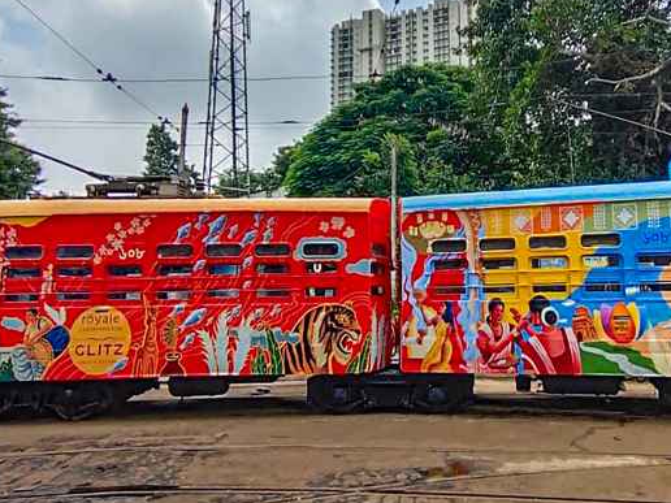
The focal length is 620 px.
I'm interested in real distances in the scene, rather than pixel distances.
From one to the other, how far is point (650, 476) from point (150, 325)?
256 inches

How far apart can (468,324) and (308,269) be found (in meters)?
2.35

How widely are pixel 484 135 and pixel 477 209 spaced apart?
50.5ft

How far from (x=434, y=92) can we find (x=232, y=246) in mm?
22759

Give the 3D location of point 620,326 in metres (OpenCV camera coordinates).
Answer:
(3.67, 0.97, 7.73)

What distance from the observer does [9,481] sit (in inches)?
251

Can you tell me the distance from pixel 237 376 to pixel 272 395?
218cm

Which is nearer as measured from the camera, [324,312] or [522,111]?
[324,312]

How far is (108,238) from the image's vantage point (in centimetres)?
915

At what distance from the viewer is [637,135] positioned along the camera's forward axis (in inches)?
735

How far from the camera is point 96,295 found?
9138 millimetres

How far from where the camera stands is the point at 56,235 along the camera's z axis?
922 centimetres

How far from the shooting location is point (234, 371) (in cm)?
892

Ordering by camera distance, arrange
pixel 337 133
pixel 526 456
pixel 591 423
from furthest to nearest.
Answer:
pixel 337 133, pixel 591 423, pixel 526 456

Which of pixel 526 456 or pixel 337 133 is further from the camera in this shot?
pixel 337 133

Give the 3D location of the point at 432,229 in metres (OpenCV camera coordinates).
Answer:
(1.37, -0.32, 8.64)

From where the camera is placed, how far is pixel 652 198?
25.1ft

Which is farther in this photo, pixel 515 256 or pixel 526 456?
pixel 515 256

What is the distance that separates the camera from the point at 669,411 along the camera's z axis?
8298 mm

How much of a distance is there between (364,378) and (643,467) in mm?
3995

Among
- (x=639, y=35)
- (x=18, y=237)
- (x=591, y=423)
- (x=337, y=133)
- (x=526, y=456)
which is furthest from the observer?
(x=337, y=133)

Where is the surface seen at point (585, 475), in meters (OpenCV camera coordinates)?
(2.30, 2.04, 5.63)

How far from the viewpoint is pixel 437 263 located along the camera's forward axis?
28.2ft
